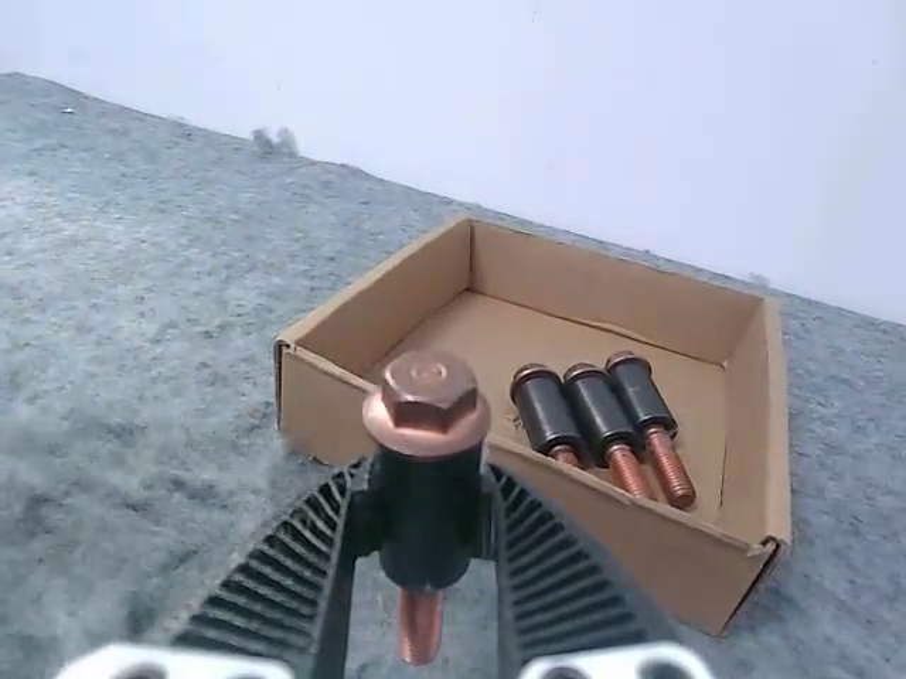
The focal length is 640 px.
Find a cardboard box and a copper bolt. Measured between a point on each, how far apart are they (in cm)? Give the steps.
Cardboard box: at (496, 296), depth ≈ 42.4 cm
Copper bolt: at (671, 473), depth ≈ 28.2 cm
Difference across the image ≈ 11.3 cm
Depth difference = 42.4 - 28.2 = 14.2 cm
Distance = sqrt(difference across the image^2 + depth difference^2) = sqrt(11.3^2 + 14.2^2) = 18.1 cm
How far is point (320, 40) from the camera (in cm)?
57.2
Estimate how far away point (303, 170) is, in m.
0.574
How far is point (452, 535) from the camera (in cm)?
12.0
